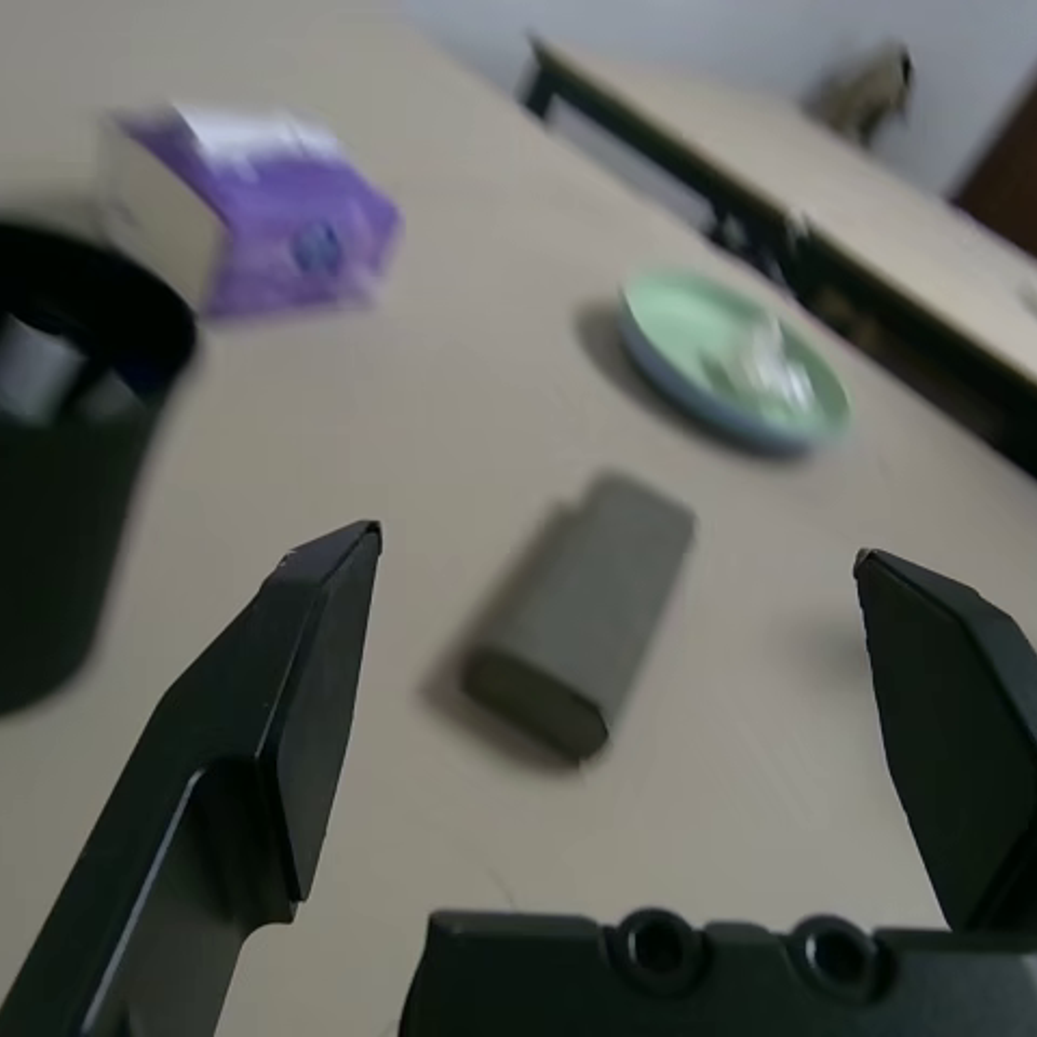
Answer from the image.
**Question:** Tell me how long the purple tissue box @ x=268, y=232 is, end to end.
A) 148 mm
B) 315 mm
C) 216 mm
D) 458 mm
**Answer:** A) 148 mm

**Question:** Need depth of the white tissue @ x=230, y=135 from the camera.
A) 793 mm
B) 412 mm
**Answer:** B) 412 mm

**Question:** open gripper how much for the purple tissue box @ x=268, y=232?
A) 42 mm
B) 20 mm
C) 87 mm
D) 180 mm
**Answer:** C) 87 mm

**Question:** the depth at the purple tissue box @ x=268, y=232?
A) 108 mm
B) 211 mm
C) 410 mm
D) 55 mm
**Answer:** C) 410 mm

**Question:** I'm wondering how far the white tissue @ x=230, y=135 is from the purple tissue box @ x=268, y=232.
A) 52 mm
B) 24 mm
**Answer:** A) 52 mm

